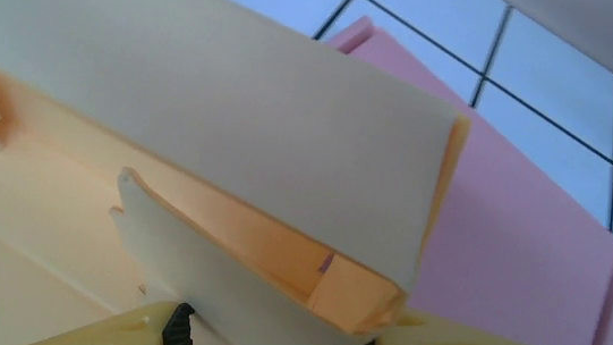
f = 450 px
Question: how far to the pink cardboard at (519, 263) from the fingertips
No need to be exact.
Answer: 0.12 metres

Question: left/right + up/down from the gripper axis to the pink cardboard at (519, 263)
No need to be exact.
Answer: right 0.10 metres / down 0.04 metres

